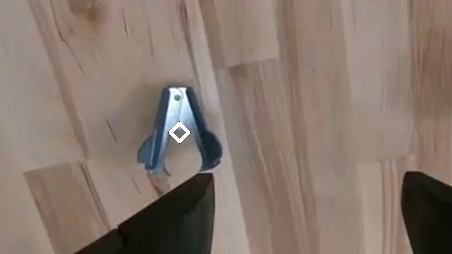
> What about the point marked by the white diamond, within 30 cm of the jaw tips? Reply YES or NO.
YES.
